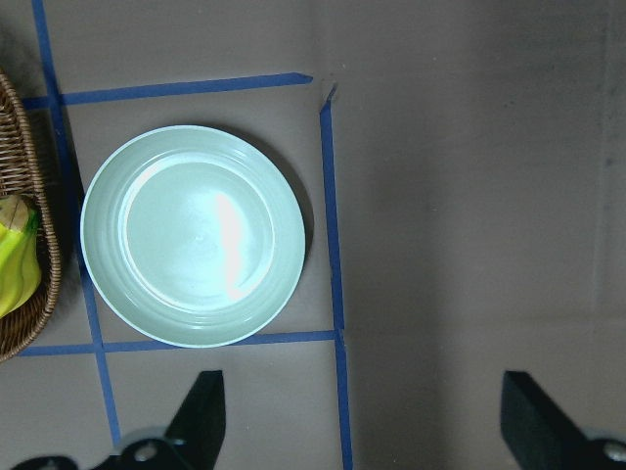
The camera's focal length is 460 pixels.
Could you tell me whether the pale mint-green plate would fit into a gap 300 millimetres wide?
Yes
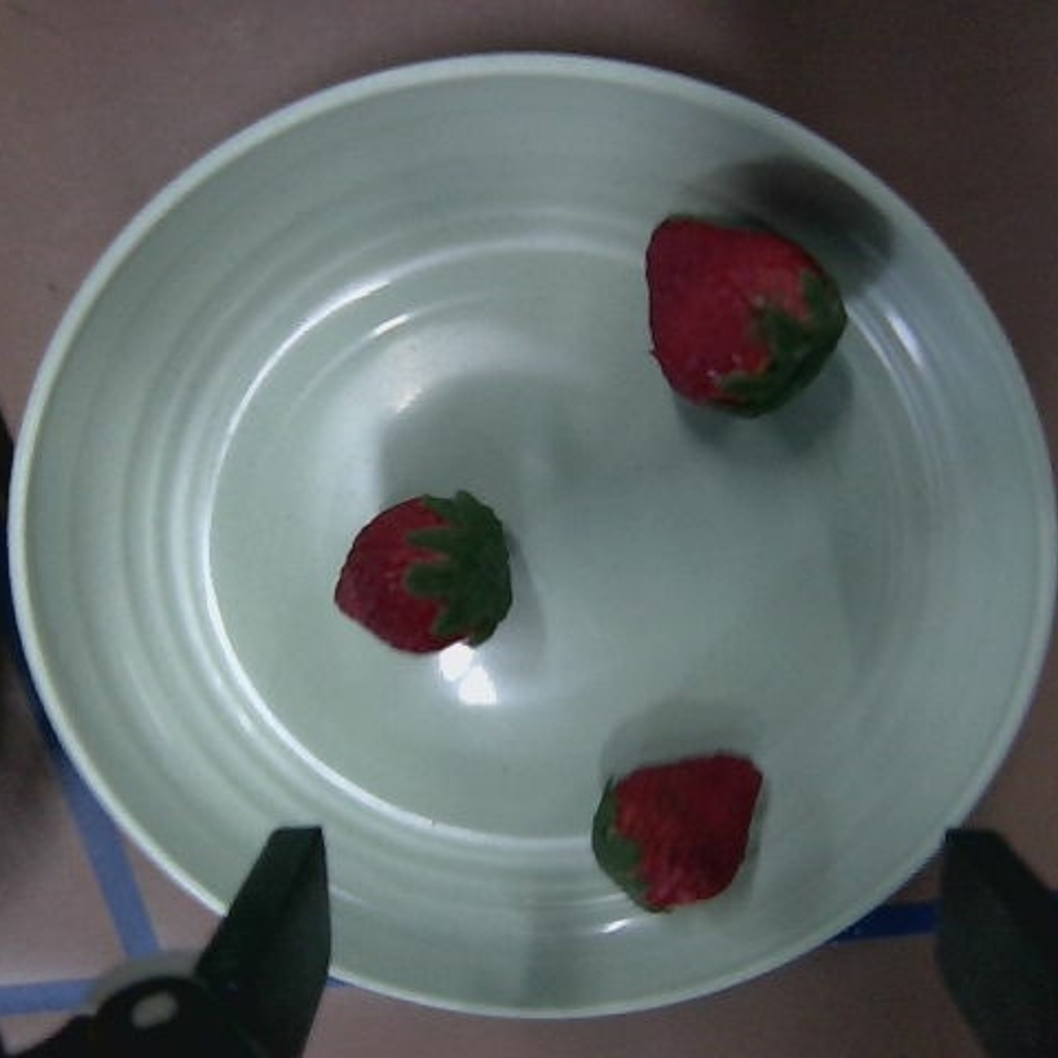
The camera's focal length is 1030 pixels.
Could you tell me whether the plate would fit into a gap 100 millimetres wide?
No
